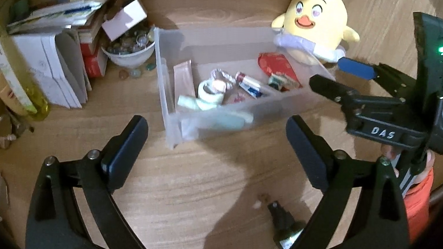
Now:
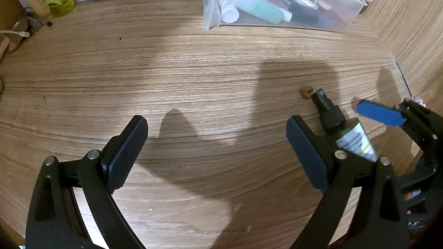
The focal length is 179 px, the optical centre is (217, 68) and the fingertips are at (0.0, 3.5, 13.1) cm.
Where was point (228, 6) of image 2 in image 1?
[187, 127]
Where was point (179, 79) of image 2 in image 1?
[155, 201]
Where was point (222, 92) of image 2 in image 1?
[190, 209]
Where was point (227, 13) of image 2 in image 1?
[186, 134]
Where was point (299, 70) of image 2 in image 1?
[259, 176]
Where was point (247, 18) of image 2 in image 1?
[208, 132]
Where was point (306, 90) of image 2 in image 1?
[264, 197]
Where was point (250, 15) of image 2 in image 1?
[210, 130]
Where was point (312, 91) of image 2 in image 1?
[268, 199]
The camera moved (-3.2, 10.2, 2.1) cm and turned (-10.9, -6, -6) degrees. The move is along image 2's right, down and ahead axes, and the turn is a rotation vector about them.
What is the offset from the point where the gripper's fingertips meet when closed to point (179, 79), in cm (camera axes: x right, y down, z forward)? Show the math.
Match in image 1: (155, 201)
Lens distortion: too large to triangulate
Depth ~ 16.3 cm
Right of the camera = (x - centre x) * depth / focal length = (179 - 217) * 16.3 / 179 = -3.5 cm
Down from the camera = (y - centre y) * depth / focal length = (79 - 68) * 16.3 / 179 = 1.0 cm
Offset = (right, down, depth) - fingertips = (-3.5, 1.0, 16.3) - (0.0, 3.5, 13.1) = (-3.5, -2.5, 3.2) cm
Between the fingers? no
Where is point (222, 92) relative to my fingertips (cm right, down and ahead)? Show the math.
Match in image 1: (190, 209)
Lens distortion: too large to triangulate
Depth ~ 16.0 cm
Right of the camera = (x - centre x) * depth / focal length = (222 - 217) * 16.0 / 179 = 0.4 cm
Down from the camera = (y - centre y) * depth / focal length = (92 - 68) * 16.0 / 179 = 2.1 cm
Offset = (right, down, depth) - fingertips = (0.4, 2.1, 16.0) - (0.0, 3.5, 13.1) = (0.4, -1.4, 2.9) cm
Between the fingers? no
